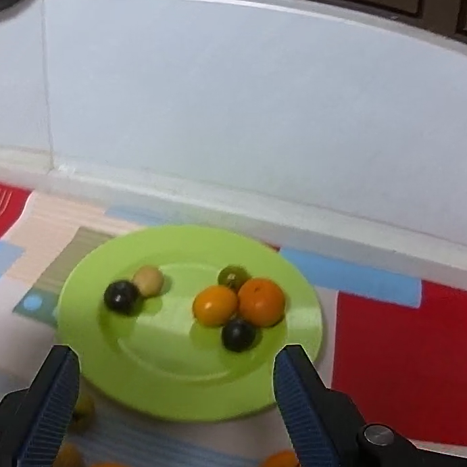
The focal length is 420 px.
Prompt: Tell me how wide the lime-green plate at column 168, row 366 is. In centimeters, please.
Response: about 21.4cm

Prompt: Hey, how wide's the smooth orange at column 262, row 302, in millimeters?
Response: about 39mm

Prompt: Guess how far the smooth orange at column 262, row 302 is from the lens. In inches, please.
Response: about 12.8in

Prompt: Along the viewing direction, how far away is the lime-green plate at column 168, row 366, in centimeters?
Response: about 30.6cm

